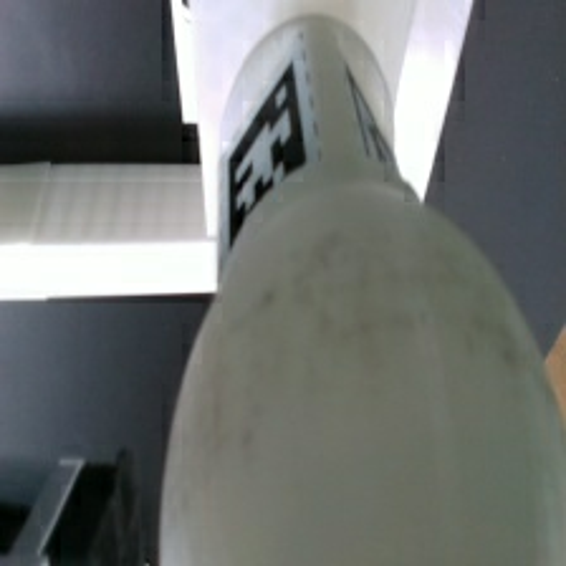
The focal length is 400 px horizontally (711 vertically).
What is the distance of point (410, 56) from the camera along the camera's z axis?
0.146m

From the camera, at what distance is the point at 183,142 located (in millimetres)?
189

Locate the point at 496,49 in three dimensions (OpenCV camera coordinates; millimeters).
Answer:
(95, -58, 181)

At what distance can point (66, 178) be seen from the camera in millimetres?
185

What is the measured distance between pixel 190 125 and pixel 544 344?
0.866 feet

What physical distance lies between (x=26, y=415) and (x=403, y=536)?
0.310 meters

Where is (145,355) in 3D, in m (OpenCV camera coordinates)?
(-0.092, 0.028, 0.259)

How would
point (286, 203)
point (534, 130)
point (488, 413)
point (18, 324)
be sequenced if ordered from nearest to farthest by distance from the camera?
point (488, 413), point (286, 203), point (534, 130), point (18, 324)

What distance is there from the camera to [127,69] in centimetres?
17.2

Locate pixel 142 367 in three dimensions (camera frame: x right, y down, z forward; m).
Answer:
(-0.096, 0.033, 0.265)

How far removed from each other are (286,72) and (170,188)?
0.126m

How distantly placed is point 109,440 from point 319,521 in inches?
11.78

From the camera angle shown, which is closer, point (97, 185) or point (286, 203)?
point (286, 203)

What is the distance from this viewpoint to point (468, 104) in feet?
0.635

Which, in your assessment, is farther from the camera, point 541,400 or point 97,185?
point 97,185

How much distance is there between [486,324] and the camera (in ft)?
0.158

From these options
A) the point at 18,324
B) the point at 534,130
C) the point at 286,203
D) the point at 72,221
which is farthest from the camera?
the point at 18,324

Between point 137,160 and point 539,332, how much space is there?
0.893ft

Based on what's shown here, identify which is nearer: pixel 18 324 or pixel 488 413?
pixel 488 413

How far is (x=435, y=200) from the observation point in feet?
0.721

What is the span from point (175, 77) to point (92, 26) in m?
0.034

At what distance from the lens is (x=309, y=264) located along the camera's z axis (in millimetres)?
51

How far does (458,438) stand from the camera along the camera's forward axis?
42 millimetres
